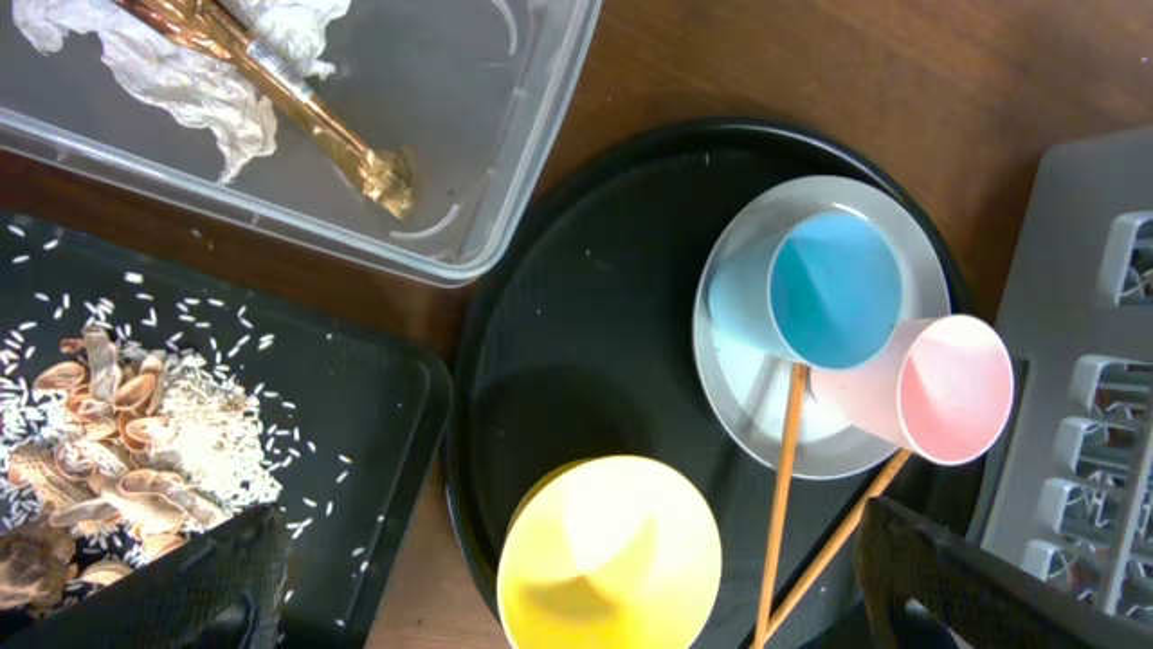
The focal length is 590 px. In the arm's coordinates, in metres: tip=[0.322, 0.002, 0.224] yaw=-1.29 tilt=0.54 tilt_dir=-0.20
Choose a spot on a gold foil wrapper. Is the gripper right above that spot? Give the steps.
Gold foil wrapper: pixel (294, 98)
Going straight down, the gripper lands at: (464, 394)
Offset right in the image ≈ -0.079 m
Offset up in the image ≈ 0.136 m
Image right, in the arm's axes = (cos(yaw), sin(yaw)) = (cos(-1.29), sin(-1.29)) = (0.277, -0.961)
Image up, in the arm's axes = (-sin(yaw), cos(yaw)) = (0.961, 0.277)
Move = offset right × image right + offset up × image up = -0.079 × (0.277, -0.961) + 0.136 × (0.961, 0.277) = (0.109, 0.114) m
Target = tip + move = (0.322, 0.002) + (0.109, 0.114) = (0.431, 0.116) m
Distance to move = √(0.109² + 0.114²) = 0.158 m
Lined up (within 0.02 m)? 0.158 ≥ 0.02, so no
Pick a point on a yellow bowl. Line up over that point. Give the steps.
Yellow bowl: pixel (609, 557)
Going straight down, the gripper lands at: (464, 394)
Offset right in the image ≈ 0.085 m
Offset up in the image ≈ -0.098 m
Image right, in the arm's axes = (cos(yaw), sin(yaw)) = (cos(-1.29), sin(-1.29)) = (0.277, -0.961)
Image up, in the arm's axes = (-sin(yaw), cos(yaw)) = (0.961, 0.277)
Move = offset right × image right + offset up × image up = 0.085 × (0.277, -0.961) + (-0.098) × (0.961, 0.277) = (-0.071, -0.109) m
Target = tip + move = (0.322, 0.002) + (-0.071, -0.109) = (0.251, -0.107) m
Distance to move = √((-0.071)² + (-0.109)²) = 0.130 m
Lined up to begin with (within 0.02 m)? 0.130 ≥ 0.02, so no
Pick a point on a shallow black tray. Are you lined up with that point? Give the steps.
Shallow black tray: pixel (579, 386)
Going straight down, the gripper lands at: (464, 394)
Offset right in the image ≈ 0.066 m
Offset up in the image ≈ 0.003 m
Image right, in the arm's axes = (cos(yaw), sin(yaw)) = (cos(-1.29), sin(-1.29)) = (0.277, -0.961)
Image up, in the arm's axes = (-sin(yaw), cos(yaw)) = (0.961, 0.277)
Move = offset right × image right + offset up × image up = 0.066 × (0.277, -0.961) + 0.003 × (0.961, 0.277) = (0.021, -0.063) m
Target = tip + move = (0.322, 0.002) + (0.021, -0.063) = (0.343, -0.061) m
Distance to move = √(0.021² + (-0.063)²) = 0.066 m
Lined up (within 0.02 m)? 0.066 ≥ 0.02, so no
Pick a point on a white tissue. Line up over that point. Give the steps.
White tissue: pixel (177, 80)
Going straight down, the gripper lands at: (464, 394)
Offset right in the image ≈ -0.136 m
Offset up in the image ≈ 0.150 m
Image right, in the arm's axes = (cos(yaw), sin(yaw)) = (cos(-1.29), sin(-1.29)) = (0.277, -0.961)
Image up, in the arm's axes = (-sin(yaw), cos(yaw)) = (0.961, 0.277)
Move = offset right × image right + offset up × image up = -0.136 × (0.277, -0.961) + 0.150 × (0.961, 0.277) = (0.106, 0.172) m
Target = tip + move = (0.322, 0.002) + (0.106, 0.172) = (0.428, 0.174) m
Distance to move = √(0.106² + 0.172²) = 0.202 m
Lined up to begin with (within 0.02 m)? 0.202 ≥ 0.02, so no
